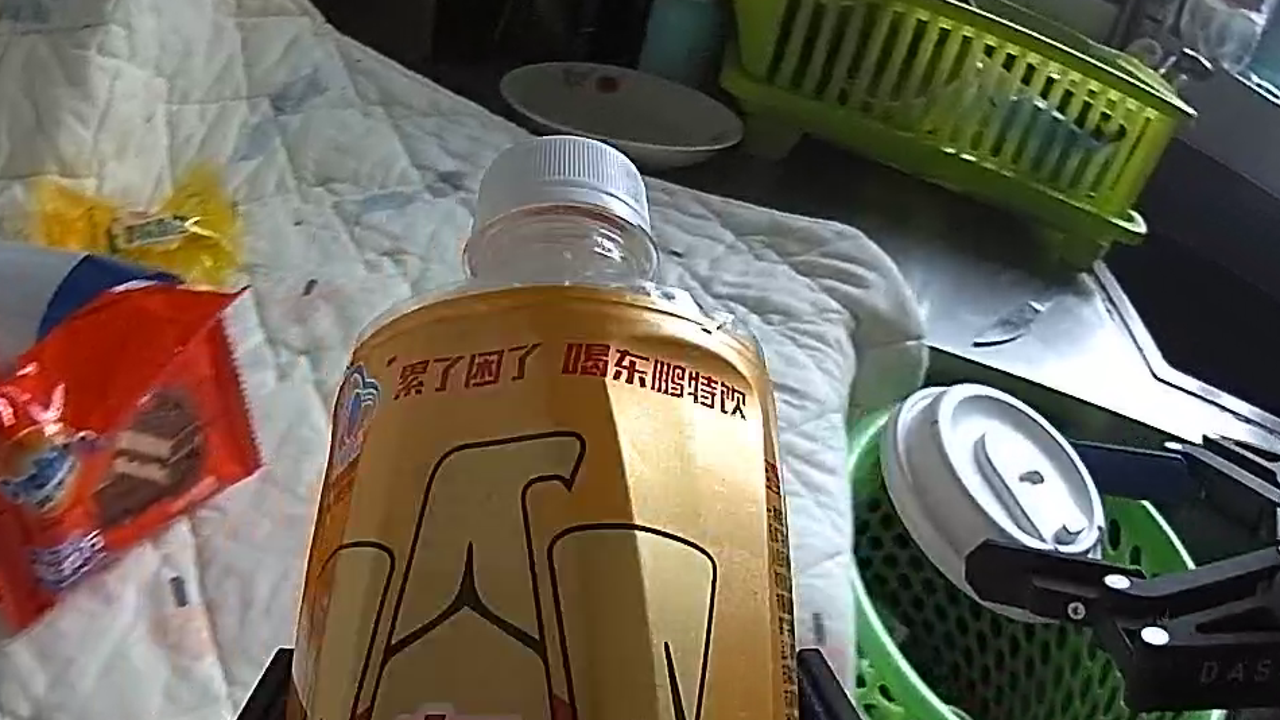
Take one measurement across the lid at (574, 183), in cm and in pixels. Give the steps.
Real span ≈ 2.7 cm
Edge pixels: (480, 182), (643, 184)
Apparent span = √((643 − 480)² + (184 − 182)²) = 163 px
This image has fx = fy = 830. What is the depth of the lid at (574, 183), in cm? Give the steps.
Distance from the camera = focal length × real span / apparent span = 830 × 2.7 / 163 = 13.7 cm
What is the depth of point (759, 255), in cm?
47.7
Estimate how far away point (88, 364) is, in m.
0.215
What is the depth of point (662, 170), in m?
0.551
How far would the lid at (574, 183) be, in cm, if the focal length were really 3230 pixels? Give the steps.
Distance from the camera = focal length × real span / apparent span = 3230 × 2.7 / 163 = 53.5 cm
